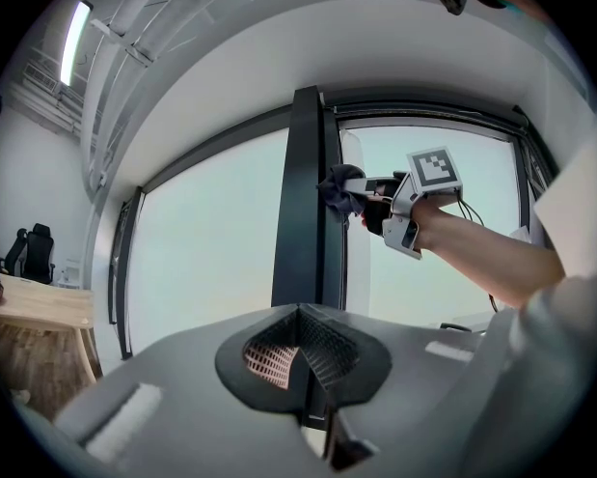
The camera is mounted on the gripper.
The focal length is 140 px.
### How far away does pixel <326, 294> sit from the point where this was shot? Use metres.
~0.235 m

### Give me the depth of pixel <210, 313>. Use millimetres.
~544 mm

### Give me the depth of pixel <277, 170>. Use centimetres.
~48.7 cm

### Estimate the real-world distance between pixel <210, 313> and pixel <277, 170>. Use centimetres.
~65.1 cm

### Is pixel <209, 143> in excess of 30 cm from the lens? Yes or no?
yes

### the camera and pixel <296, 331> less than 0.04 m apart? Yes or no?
no

